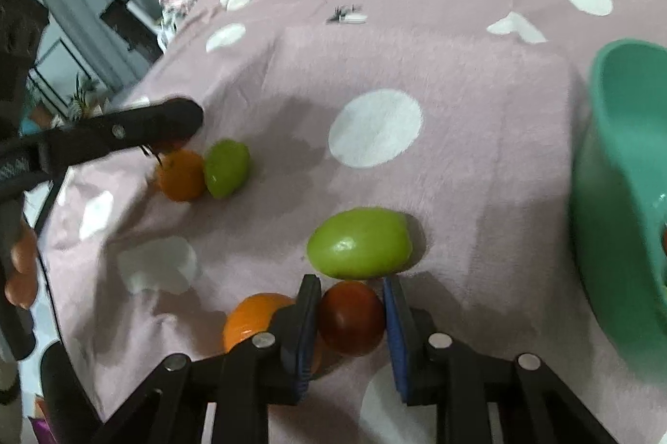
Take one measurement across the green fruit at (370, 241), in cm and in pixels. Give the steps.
Physical size ≈ 5.0 cm
Opposite edges: (307, 251), (409, 236)
Size in pixels = √((409 − 307)² + (251 − 236)²) = 103 px
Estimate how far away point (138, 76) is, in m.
1.564
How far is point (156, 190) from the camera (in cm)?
21.5
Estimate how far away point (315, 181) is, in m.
0.198
